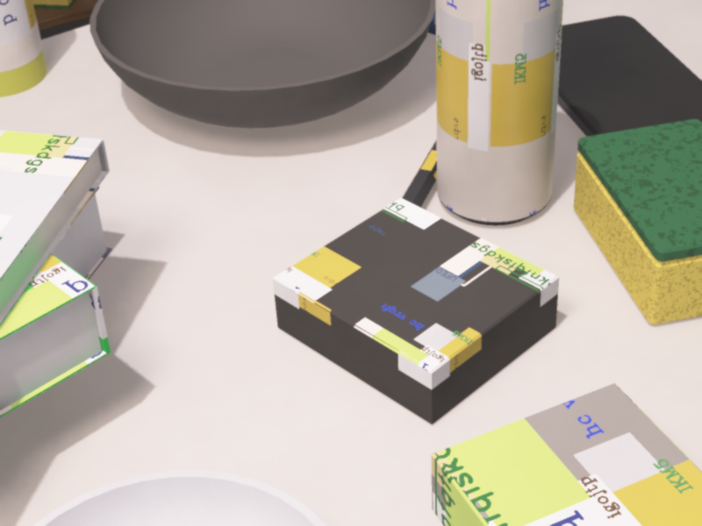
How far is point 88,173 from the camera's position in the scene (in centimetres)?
48.7

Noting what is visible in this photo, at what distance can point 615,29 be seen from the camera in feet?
2.305

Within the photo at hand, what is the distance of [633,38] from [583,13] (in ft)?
0.176

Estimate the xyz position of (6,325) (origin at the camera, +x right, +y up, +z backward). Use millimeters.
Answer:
(-116, -21, -427)

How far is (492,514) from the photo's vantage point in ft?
1.310

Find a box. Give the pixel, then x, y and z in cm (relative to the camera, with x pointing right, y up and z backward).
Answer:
(417, 307), at (2.5, -1.7, -48.5)

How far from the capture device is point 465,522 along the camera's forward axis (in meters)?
0.412

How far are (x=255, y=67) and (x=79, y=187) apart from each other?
0.771 feet

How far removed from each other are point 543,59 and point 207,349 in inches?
7.20

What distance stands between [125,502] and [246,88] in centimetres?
23.3

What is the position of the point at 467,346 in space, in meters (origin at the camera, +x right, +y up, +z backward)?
(0.043, -0.031, -0.467)

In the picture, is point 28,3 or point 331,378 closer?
point 331,378

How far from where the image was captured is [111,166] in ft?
2.062

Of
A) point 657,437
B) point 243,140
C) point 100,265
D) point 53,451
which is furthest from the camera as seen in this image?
point 243,140

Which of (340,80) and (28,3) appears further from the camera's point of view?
(28,3)

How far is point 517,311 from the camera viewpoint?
1.588 ft

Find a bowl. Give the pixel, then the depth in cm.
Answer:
[259,54], 70.7 cm

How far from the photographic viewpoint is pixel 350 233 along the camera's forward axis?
0.526 metres

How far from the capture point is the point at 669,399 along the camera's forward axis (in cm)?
47.8
